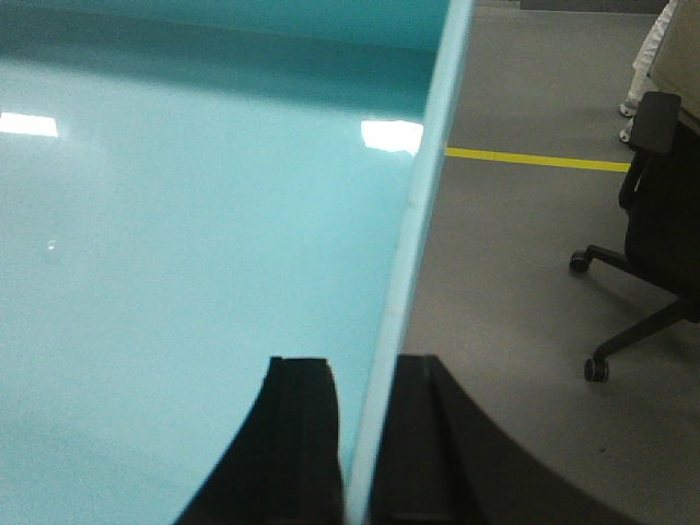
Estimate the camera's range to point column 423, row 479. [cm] 8.1cm
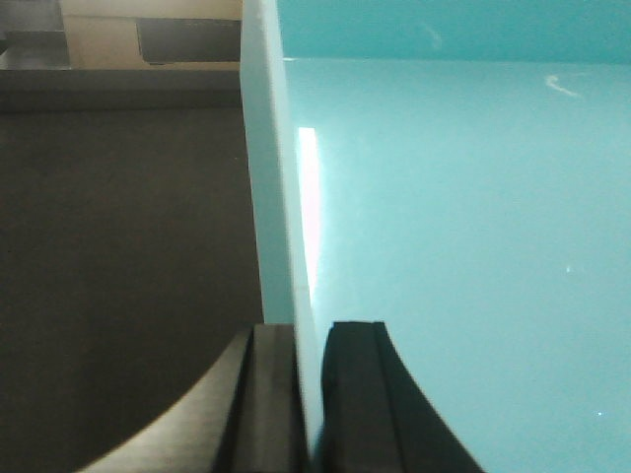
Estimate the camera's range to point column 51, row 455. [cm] 42.7cm
